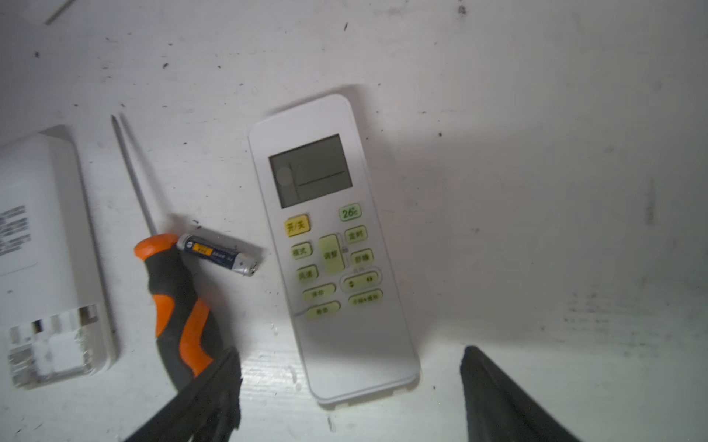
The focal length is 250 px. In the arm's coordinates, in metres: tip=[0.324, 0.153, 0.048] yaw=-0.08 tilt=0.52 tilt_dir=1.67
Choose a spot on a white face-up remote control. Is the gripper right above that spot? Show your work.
White face-up remote control: pixel (333, 245)
Where the gripper would land: (355, 335)
Gap right in the image ≈ -0.009 m
Gap up in the image ≈ 0.039 m
Image right, in the arm's axes = (cos(yaw), sin(yaw)) = (cos(-0.08), sin(-0.08)) = (0.997, -0.080)
Image up, in the arm's axes = (-sin(yaw), cos(yaw)) = (0.080, 0.997)
Move = gap right · image right + gap up · image up = -0.009 · (0.997, -0.080) + 0.039 · (0.080, 0.997) = (-0.006, 0.040) m
Target = tip + move = (0.324, 0.153) + (-0.006, 0.040) = (0.318, 0.193) m
Length of the move = √((-0.006)² + 0.040²) = 0.040 m
Lined up (within 0.02 m)? 0.040 ≥ 0.02, so no
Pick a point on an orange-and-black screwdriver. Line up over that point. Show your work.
Orange-and-black screwdriver: pixel (176, 298)
Where the gripper would land: (355, 335)
Gap right in the image ≈ -0.087 m
Gap up in the image ≈ 0.015 m
Image right, in the arm's axes = (cos(yaw), sin(yaw)) = (cos(-0.08), sin(-0.08)) = (0.997, -0.080)
Image up, in the arm's axes = (-sin(yaw), cos(yaw)) = (0.080, 0.997)
Move = gap right · image right + gap up · image up = -0.087 · (0.997, -0.080) + 0.015 · (0.080, 0.997) = (-0.086, 0.022) m
Target = tip + move = (0.324, 0.153) + (-0.086, 0.022) = (0.238, 0.175) m
Length of the move = √((-0.086)² + 0.022²) = 0.089 m
Lined up to begin with (within 0.02 m)? 0.089 ≥ 0.02, so no
